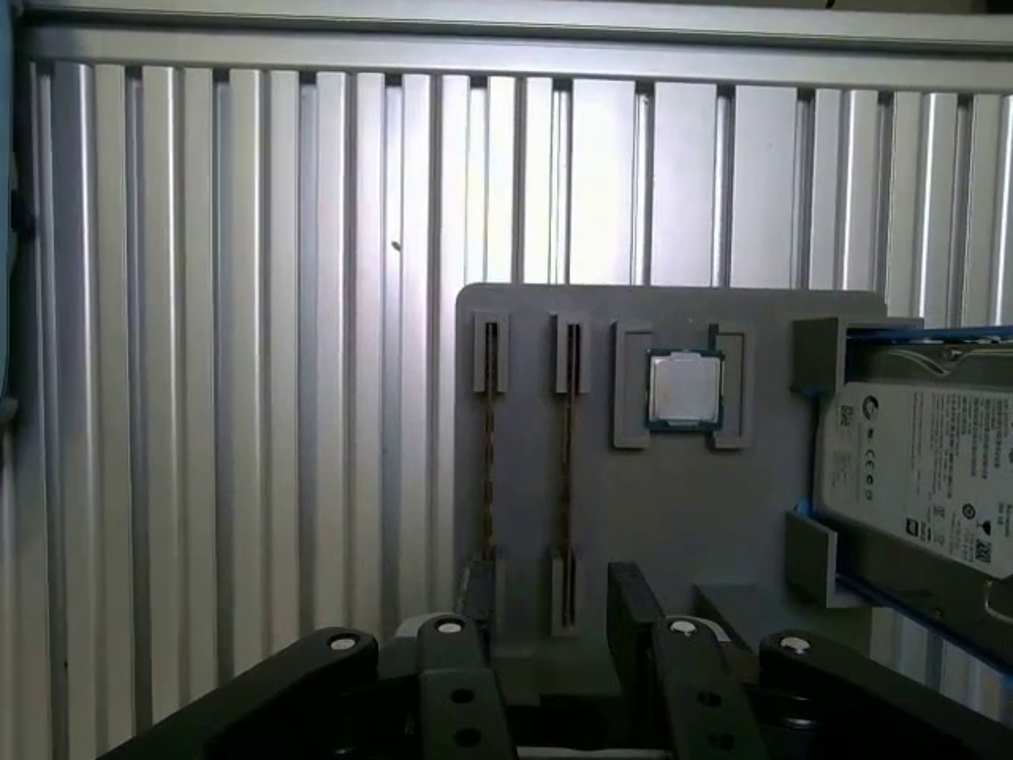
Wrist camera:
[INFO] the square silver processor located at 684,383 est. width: 0.03 meters
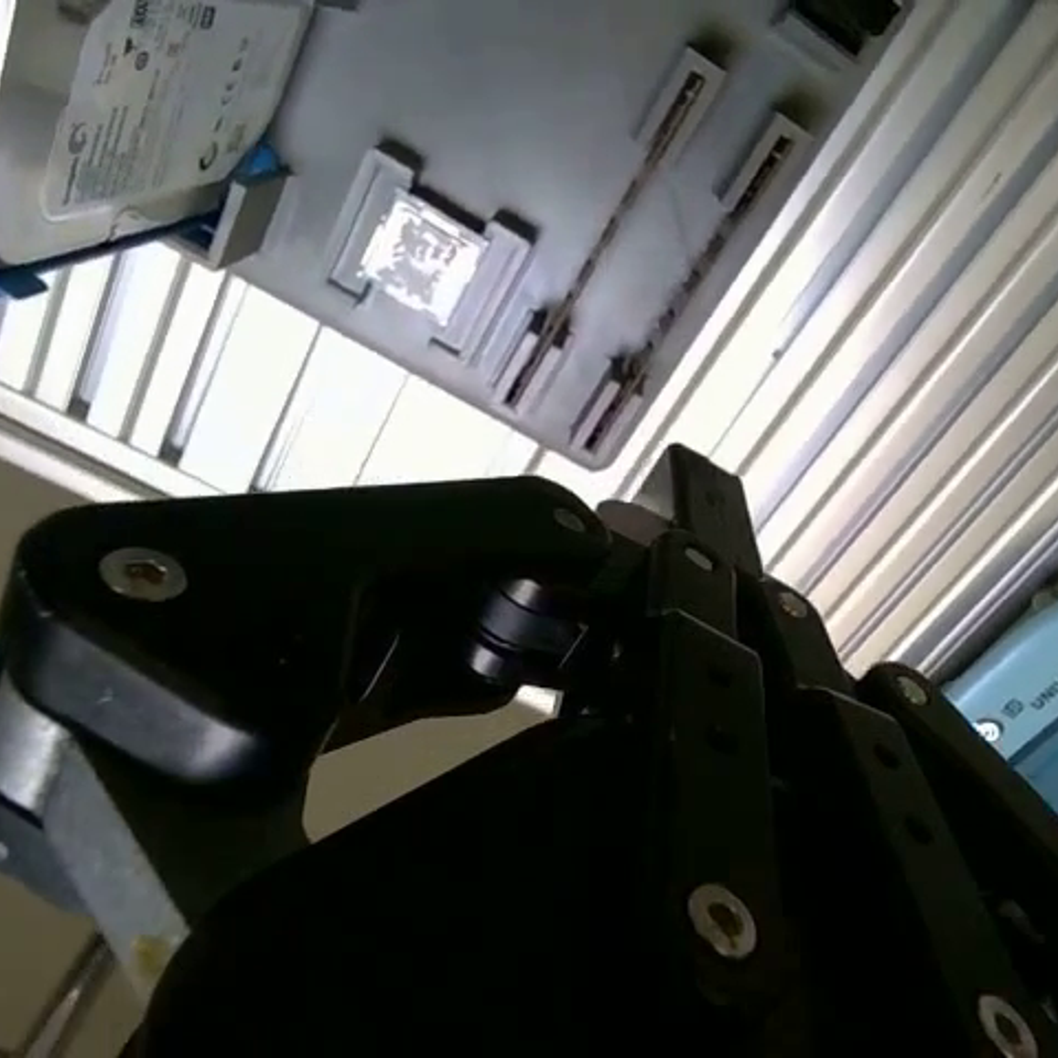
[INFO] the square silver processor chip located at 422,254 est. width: 0.04 meters
